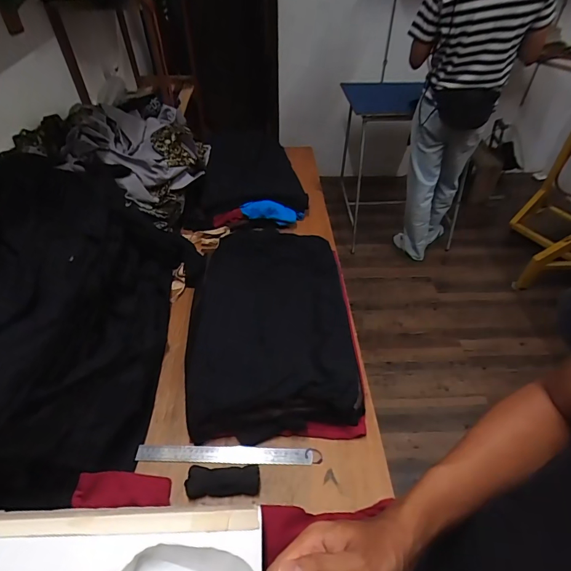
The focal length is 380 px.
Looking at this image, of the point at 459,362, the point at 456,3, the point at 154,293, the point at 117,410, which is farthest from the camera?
the point at 459,362

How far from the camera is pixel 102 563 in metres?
0.463

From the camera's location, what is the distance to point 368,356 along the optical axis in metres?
1.823

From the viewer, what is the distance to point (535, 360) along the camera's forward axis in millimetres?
1833

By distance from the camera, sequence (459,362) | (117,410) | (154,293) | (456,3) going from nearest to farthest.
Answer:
(117,410) < (154,293) < (456,3) < (459,362)

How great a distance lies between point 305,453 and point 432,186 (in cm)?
173.2

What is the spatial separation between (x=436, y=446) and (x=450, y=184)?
53.88 inches

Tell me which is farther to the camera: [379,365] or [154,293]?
[379,365]

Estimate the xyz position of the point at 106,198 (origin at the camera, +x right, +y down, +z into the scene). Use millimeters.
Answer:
(-390, -190, 828)

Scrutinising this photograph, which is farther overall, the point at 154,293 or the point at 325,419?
the point at 154,293

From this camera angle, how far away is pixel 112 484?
2.141ft

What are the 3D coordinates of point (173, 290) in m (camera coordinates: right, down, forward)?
(-0.295, 0.014, 0.998)

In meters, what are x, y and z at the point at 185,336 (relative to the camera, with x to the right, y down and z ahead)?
(-0.234, 0.120, 0.889)

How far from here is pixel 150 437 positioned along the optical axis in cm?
73.3

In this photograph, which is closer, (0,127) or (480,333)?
(0,127)

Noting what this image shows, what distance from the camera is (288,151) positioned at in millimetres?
1541

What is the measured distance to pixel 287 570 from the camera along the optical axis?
288mm

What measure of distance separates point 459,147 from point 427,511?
194.8 cm

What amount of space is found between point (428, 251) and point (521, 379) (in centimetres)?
92.0

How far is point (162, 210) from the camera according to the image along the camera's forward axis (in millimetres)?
1062

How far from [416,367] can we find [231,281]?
122.1 centimetres

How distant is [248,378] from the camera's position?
2.386 ft

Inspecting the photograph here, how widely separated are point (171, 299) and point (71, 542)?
576 millimetres
